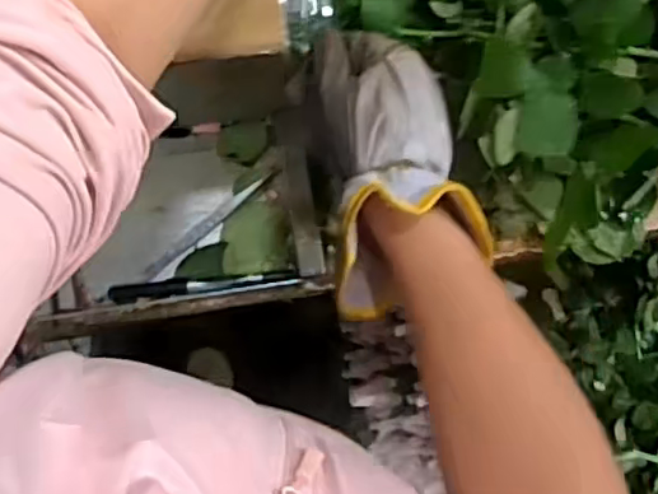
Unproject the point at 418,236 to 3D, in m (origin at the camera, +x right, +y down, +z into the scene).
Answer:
(0.048, -0.006, 0.406)

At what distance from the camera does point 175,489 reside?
0.818 feet

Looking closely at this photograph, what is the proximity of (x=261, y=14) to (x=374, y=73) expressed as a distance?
3.27 inches

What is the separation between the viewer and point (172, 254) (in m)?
0.588

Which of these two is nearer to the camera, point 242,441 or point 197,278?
point 242,441

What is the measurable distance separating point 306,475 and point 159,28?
17.9 cm

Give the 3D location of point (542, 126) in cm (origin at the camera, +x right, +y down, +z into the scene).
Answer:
(12.4, -7.0, 43.8)

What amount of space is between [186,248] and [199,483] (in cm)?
34.9

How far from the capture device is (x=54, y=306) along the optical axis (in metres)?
0.572

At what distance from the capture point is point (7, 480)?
199 mm

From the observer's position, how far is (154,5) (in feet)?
0.897

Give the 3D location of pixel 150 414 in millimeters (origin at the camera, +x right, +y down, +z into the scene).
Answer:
(-66, 62, 280)

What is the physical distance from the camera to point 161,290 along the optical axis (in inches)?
22.98

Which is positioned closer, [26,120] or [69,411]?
[26,120]

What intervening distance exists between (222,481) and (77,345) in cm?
123.2

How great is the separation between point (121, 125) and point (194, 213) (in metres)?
0.355

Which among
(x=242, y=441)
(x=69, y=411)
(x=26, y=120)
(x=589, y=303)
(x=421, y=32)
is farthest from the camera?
(x=589, y=303)

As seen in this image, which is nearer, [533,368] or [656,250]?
[533,368]

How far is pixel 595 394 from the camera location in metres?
1.051

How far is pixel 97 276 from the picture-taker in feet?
1.914

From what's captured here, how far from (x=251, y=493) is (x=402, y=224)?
0.183 metres

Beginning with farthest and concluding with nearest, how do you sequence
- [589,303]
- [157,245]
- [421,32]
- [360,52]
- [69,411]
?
1. [589,303]
2. [157,245]
3. [421,32]
4. [360,52]
5. [69,411]

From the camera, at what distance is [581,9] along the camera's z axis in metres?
0.507
